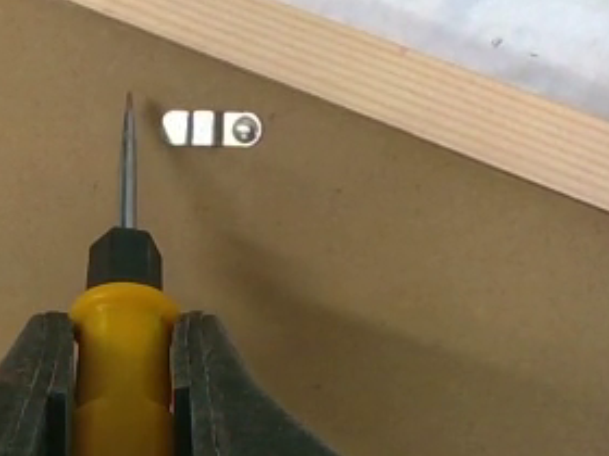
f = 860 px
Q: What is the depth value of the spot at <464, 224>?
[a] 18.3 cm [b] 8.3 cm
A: a
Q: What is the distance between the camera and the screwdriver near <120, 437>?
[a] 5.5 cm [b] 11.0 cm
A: b
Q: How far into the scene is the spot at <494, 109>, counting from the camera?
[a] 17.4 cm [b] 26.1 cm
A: a
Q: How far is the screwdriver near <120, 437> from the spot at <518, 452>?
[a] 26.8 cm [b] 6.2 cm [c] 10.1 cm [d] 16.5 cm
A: c
